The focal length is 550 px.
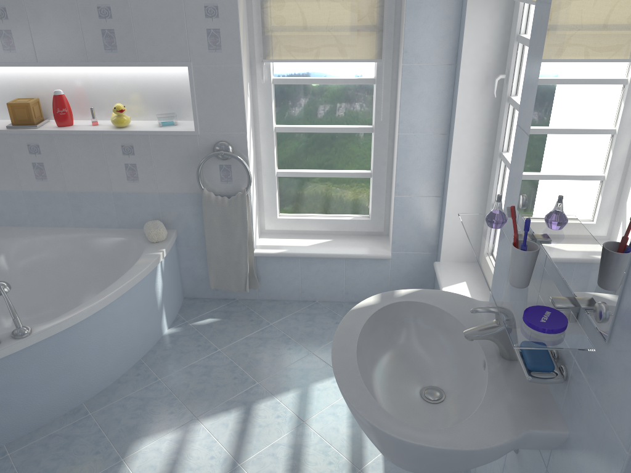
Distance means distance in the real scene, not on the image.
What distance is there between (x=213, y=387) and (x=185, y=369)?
201mm

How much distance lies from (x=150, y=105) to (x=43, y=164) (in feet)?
2.13

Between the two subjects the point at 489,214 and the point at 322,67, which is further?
the point at 322,67

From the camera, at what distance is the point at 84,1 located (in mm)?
2534

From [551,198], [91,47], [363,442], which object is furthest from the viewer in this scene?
[91,47]

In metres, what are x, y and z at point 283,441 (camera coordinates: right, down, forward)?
(-0.13, 0.84, 2.25)

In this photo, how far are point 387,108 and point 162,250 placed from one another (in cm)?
138

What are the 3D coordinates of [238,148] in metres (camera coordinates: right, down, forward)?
(-0.39, -0.45, 2.80)

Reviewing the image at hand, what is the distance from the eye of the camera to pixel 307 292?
317 centimetres

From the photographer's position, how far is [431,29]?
2.49m

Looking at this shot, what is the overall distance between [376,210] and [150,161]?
1.26 meters

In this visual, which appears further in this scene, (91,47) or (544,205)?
(91,47)

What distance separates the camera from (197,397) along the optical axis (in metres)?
2.49

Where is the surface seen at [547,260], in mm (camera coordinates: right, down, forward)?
(566, 58, 1334)

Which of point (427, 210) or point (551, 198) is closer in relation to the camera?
point (551, 198)

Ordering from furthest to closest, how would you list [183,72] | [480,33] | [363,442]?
[183,72]
[480,33]
[363,442]

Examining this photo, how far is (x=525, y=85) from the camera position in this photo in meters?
1.53

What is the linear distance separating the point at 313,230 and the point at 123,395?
1.35 m

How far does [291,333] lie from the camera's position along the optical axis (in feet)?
9.55

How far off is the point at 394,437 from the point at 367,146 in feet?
6.60

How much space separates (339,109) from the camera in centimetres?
289

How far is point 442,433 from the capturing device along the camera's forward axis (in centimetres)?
119

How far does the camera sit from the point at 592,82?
1092 millimetres
